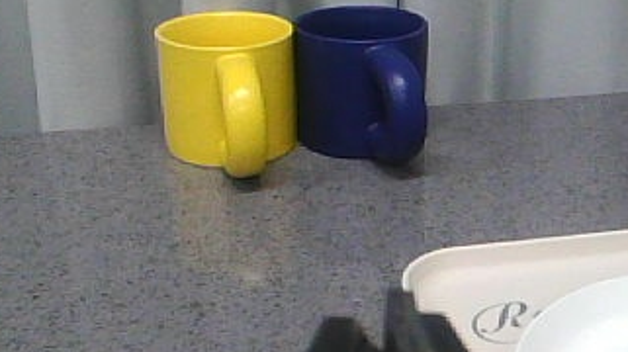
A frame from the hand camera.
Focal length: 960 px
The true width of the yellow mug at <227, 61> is 82 mm.
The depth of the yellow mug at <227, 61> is 579 mm.
